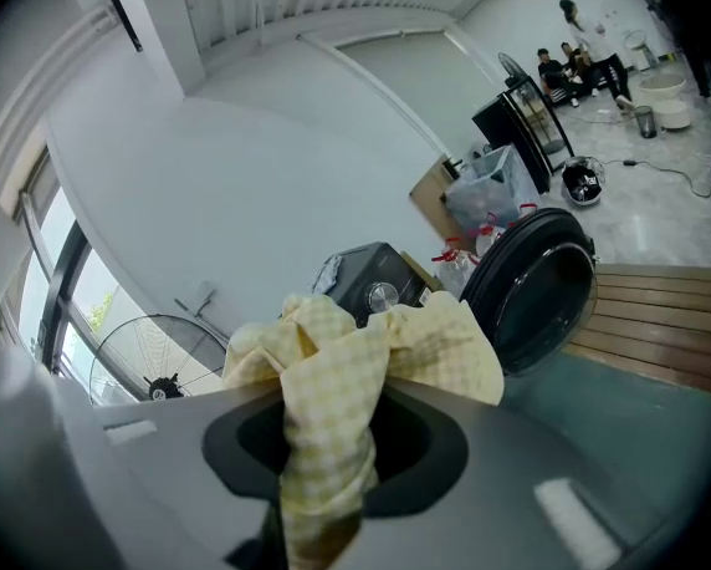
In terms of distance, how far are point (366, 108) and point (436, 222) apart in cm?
101.7

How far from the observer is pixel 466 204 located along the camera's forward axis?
3.928ft

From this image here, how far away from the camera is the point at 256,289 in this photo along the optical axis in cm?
97.2

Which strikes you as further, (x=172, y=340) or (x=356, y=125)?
(x=356, y=125)

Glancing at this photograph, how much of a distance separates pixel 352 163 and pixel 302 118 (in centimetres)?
45.6

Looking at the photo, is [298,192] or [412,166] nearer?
[298,192]

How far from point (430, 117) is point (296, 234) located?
1636 millimetres

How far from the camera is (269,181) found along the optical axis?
36.85 inches

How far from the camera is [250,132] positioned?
33.60 inches

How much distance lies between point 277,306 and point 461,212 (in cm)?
144.6

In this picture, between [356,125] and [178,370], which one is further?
[356,125]

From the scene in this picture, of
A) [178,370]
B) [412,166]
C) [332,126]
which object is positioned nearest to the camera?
[178,370]

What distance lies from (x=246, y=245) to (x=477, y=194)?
57.25 inches

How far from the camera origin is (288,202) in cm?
99.1

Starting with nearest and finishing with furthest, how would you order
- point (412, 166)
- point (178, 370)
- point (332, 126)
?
point (178, 370) < point (332, 126) < point (412, 166)

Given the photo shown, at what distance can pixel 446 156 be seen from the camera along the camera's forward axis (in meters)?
1.34

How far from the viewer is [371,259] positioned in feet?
1.26

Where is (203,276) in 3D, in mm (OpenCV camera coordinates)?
(-838, -42, 853)

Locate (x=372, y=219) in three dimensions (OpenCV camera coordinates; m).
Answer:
(0.112, -0.423, 1.189)

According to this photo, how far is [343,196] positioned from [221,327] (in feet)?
3.51

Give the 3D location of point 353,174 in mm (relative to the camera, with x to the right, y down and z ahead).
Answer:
(-2, -710, 1116)

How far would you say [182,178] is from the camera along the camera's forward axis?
73.7 cm

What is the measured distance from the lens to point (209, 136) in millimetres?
759
